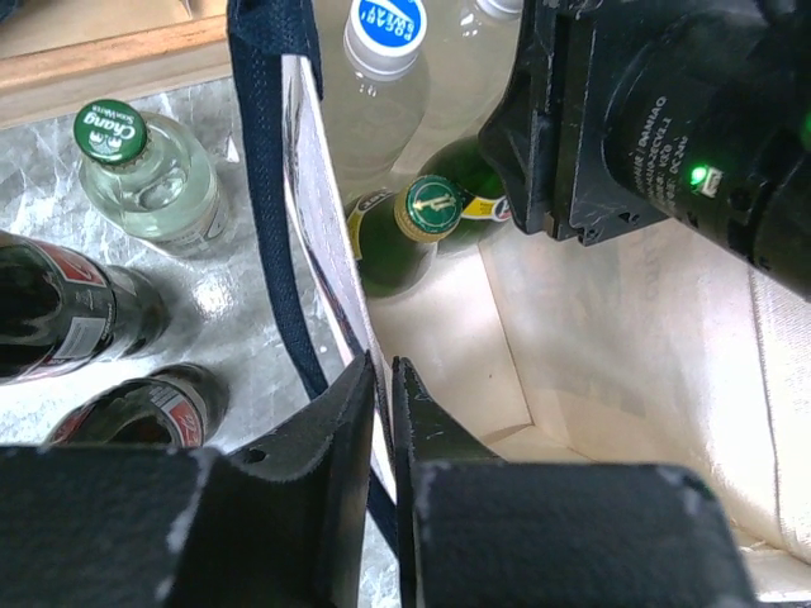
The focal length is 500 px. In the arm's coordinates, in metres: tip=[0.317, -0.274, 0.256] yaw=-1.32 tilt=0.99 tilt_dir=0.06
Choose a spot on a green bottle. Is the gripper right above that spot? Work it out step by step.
Green bottle: pixel (382, 247)
Going straight down, the gripper lands at: (384, 366)
Error right in the image ~ 0.023 m
Error up in the image ~ 0.059 m
Image right, in the arm's axes = (cos(yaw), sin(yaw)) = (cos(-1.32), sin(-1.32)) = (0.248, -0.969)
Image up, in the arm's axes = (-sin(yaw), cos(yaw)) = (0.969, 0.248)
Move = error right * image right + error up * image up = 0.023 * (0.248, -0.969) + 0.059 * (0.969, 0.248) = (0.063, -0.008) m
Target = tip + move = (0.317, -0.274) + (0.063, -0.008) = (0.380, -0.282) m
Distance to move = sqrt(0.063**2 + (-0.008)**2) = 0.064 m
Lined up (within 0.02 m)? 0.064 >= 0.02, so no
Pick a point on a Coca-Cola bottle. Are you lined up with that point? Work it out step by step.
Coca-Cola bottle: pixel (71, 310)
Going straight down, the gripper lands at: (384, 366)
Error right in the image ~ -0.111 m
Error up in the image ~ 0.018 m
Image right, in the arm's axes = (cos(yaw), sin(yaw)) = (cos(-1.32), sin(-1.32)) = (0.248, -0.969)
Image up, in the arm's axes = (-sin(yaw), cos(yaw)) = (0.969, 0.248)
Move = error right * image right + error up * image up = -0.111 * (0.248, -0.969) + 0.018 * (0.969, 0.248) = (-0.010, 0.112) m
Target = tip + move = (0.317, -0.274) + (-0.010, 0.112) = (0.307, -0.162) m
Distance to move = sqrt((-0.010)**2 + 0.112**2) = 0.112 m
Lined up (within 0.02 m)? 0.112 >= 0.02, so no
